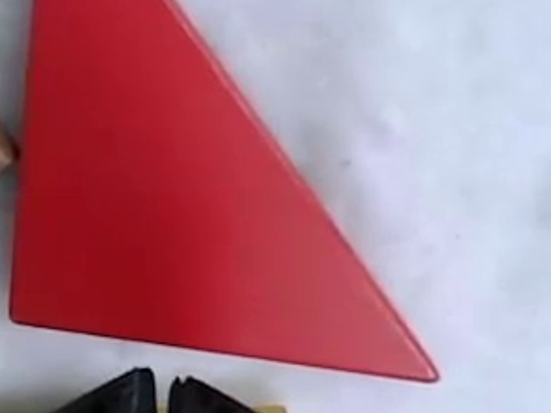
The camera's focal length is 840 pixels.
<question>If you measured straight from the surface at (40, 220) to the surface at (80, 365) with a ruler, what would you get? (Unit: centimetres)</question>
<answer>2.8 centimetres</answer>
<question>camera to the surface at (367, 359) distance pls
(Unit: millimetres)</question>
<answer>127 millimetres</answer>
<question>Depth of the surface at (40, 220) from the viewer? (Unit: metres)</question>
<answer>0.117 metres</answer>
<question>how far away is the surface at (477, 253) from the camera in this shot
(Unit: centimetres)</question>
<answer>12.9 centimetres</answer>
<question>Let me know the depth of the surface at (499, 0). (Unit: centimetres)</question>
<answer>12.1 centimetres</answer>
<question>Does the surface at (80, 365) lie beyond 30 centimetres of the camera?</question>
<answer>nope</answer>
